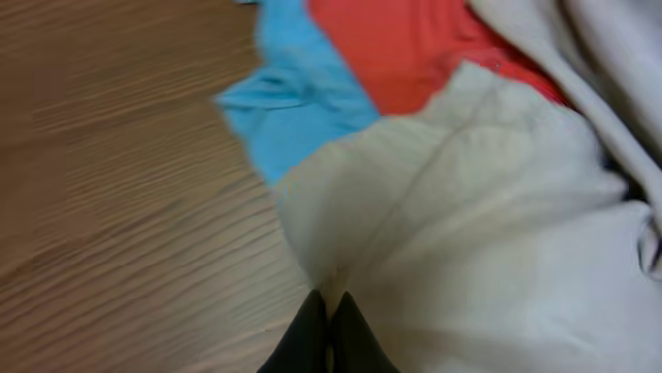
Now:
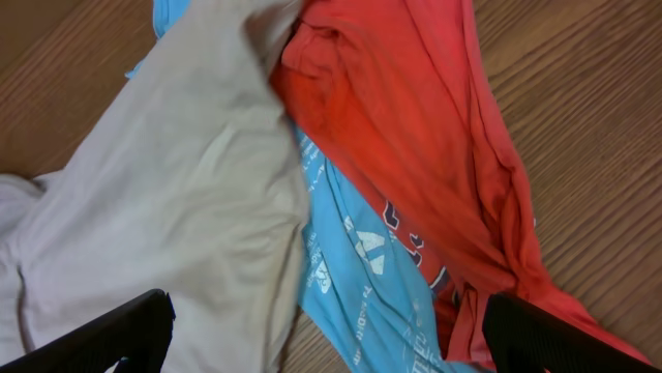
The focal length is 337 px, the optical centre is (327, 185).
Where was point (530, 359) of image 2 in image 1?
on the gripper
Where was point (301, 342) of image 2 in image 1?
out of view
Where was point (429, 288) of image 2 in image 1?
out of view
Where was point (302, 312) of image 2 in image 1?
out of view
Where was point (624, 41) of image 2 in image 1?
out of view
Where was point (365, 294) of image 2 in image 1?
out of view
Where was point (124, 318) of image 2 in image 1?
on the gripper
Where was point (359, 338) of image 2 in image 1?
out of view
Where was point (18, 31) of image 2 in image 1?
out of view
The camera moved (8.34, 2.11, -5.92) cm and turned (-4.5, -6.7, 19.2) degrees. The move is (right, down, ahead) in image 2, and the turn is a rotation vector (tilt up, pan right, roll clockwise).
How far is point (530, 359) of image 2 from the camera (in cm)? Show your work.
Same point in image 1: it moves with the camera, so can't triangulate
Depth ~ 7.7 cm
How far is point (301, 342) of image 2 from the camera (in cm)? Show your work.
Same point in image 1: out of view, so can't triangulate
Depth ~ 31.2 cm
